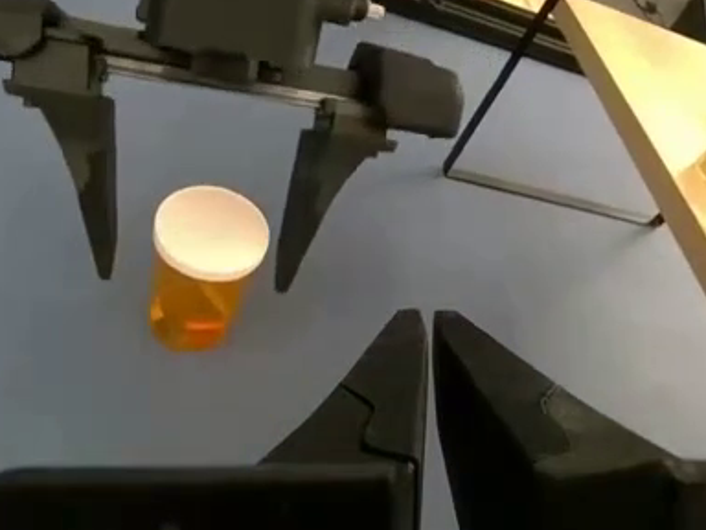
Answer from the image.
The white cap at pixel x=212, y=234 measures 4.4cm across.
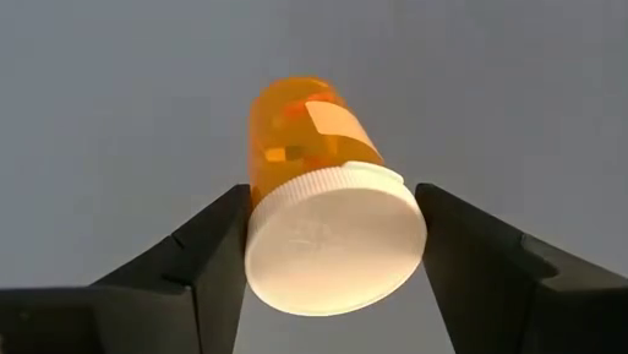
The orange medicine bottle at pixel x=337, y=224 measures 3.9cm across.
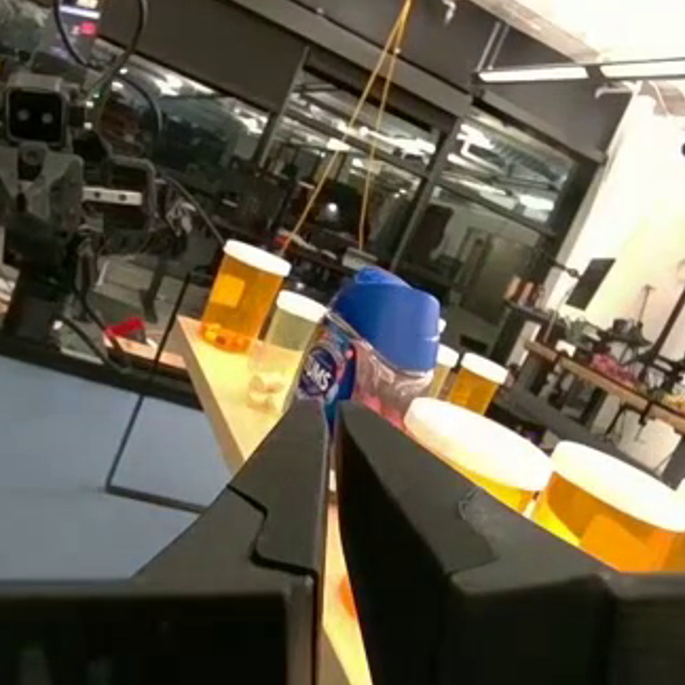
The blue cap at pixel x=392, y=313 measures 4.7cm across.
